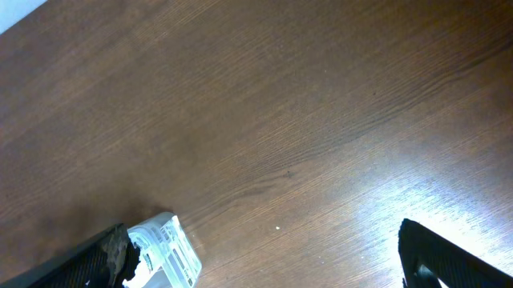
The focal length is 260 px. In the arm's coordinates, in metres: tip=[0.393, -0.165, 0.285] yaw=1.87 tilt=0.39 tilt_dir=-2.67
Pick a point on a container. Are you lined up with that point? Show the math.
Container: at (168, 268)
Going straight down, the gripper lands at: (268, 157)
Offset right in the image ≈ -0.117 m
Offset up in the image ≈ -0.128 m
Image right, in the arm's axes = (cos(yaw), sin(yaw)) = (cos(1.87), sin(1.87)) = (-0.295, 0.956)
Image up, in the arm's axes = (-sin(yaw), cos(yaw)) = (-0.956, -0.295)
Move = offset right × image right + offset up × image up = -0.117 × (-0.295, 0.956) + (-0.128) × (-0.956, -0.295) = (0.157, -0.074) m
Goal = tip + move = (0.393, -0.165) + (0.157, -0.074) = (0.550, -0.239) m
Distance to move = √(0.157² + (-0.074)²) = 0.174 m
Lined up (within 0.02 m)? 0.174 ≥ 0.02, so no
